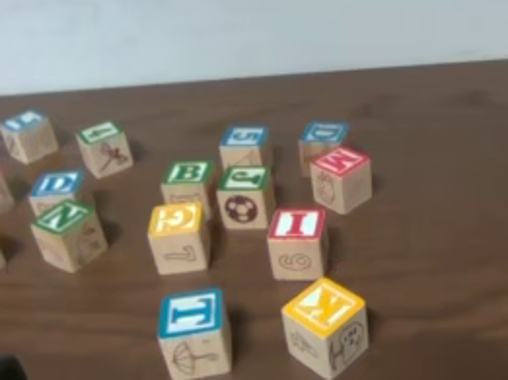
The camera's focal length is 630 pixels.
Operator: I'm about to grab the cube at x=324, y=312. How wide is it? Tell me briefly.
Robot: About 42 mm, judging by the image.
Operator: depth from camera for the cube at x=324, y=312
Tell me briefly.
Robot: Approximately 303 mm.
